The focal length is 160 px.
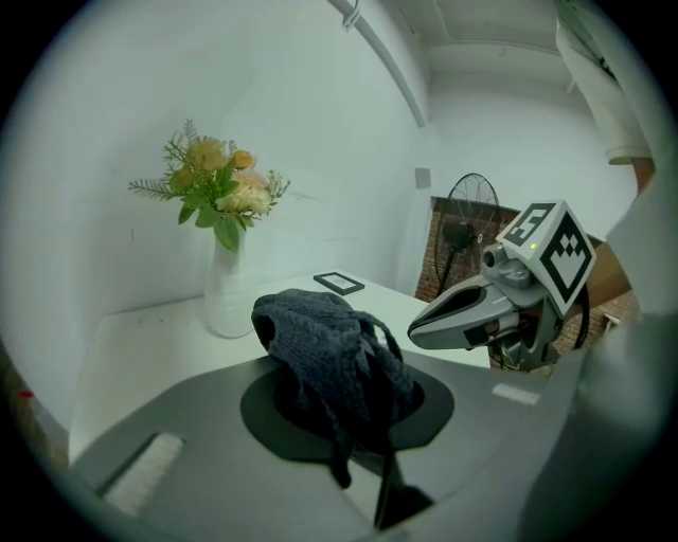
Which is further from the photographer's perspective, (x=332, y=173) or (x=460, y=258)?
(x=460, y=258)

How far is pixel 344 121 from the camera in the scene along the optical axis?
1.740 ft

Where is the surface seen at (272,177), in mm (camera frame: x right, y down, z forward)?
(-106, -144, 220)

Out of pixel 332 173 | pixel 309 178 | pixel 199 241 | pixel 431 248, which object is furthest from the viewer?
pixel 431 248

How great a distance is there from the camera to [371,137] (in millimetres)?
696

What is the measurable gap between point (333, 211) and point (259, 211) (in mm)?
460

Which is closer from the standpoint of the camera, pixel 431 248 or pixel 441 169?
pixel 441 169

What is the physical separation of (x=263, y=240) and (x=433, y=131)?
2.040 m

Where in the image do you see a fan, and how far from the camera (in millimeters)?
[466,229], 865 millimeters

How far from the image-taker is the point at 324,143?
49.9cm

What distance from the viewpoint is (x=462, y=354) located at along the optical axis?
0.270 meters

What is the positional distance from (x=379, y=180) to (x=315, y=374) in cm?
101.6

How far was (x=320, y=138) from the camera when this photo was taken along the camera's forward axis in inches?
18.80

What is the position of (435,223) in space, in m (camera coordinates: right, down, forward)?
(1.044, -0.495, 1.572)

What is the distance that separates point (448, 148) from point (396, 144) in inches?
33.55

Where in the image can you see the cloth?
(328, 355)

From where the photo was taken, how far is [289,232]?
19.83 inches

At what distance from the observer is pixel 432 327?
5.36 inches

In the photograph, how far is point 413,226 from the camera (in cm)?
154.6
